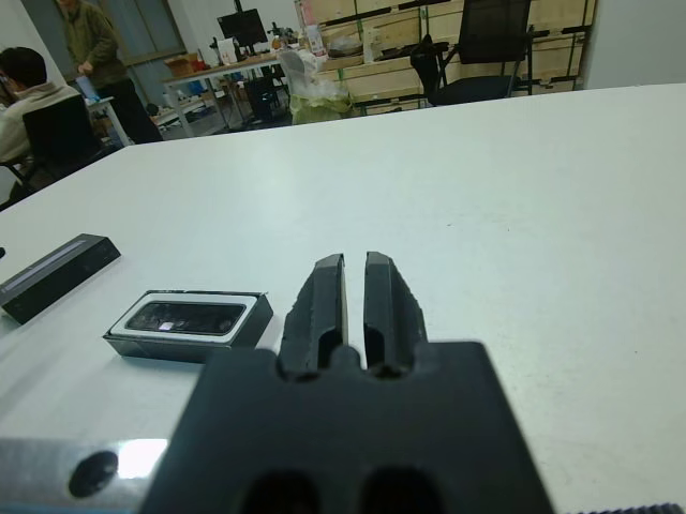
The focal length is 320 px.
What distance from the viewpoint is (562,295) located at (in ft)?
0.67

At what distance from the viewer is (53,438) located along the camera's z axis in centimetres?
18.6

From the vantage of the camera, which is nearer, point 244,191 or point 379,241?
point 379,241

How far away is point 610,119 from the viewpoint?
40.4 centimetres

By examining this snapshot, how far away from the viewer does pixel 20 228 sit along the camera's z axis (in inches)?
19.53

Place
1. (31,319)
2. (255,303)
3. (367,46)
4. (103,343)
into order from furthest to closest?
1. (367,46)
2. (31,319)
3. (103,343)
4. (255,303)

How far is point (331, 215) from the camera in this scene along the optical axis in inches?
13.47

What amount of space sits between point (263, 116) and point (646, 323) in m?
4.16

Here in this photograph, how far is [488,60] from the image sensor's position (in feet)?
6.60

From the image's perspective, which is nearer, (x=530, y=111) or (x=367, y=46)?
(x=530, y=111)

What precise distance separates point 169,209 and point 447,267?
38.7 cm

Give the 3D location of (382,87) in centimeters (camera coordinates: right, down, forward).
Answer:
(20.8, -140.7, 238.1)

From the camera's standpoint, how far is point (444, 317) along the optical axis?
206mm

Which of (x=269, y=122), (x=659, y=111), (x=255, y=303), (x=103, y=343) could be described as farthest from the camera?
(x=269, y=122)

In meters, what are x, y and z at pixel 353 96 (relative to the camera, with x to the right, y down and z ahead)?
(-0.010, -1.392, 2.484)

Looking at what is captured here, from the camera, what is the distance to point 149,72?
425.4 centimetres

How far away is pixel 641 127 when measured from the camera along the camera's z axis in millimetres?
370

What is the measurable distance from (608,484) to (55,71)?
16.272ft

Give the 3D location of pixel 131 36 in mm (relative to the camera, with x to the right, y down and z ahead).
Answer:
(-2874, -3068, 3990)

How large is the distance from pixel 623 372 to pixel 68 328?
39.9 centimetres

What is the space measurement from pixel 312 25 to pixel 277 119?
1140 mm

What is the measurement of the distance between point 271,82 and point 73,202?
3.63 meters
